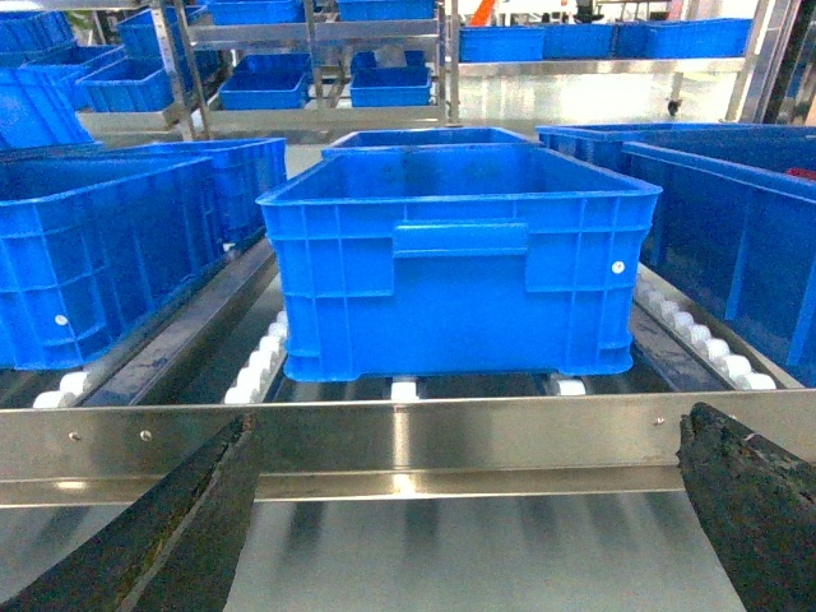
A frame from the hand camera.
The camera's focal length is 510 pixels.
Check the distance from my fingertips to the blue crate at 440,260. 0.312 metres
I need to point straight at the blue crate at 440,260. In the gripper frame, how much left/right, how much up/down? 0.005 metres to the right, 0.095 metres down
